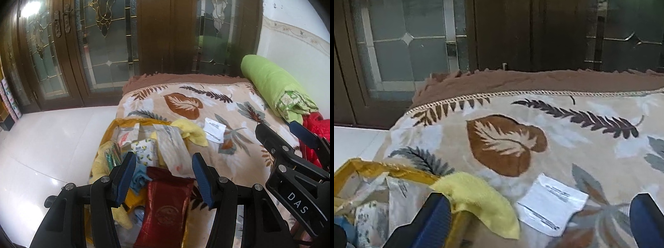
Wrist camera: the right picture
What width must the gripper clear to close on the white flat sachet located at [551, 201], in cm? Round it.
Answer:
6 cm
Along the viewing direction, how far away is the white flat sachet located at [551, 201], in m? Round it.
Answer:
0.34 m
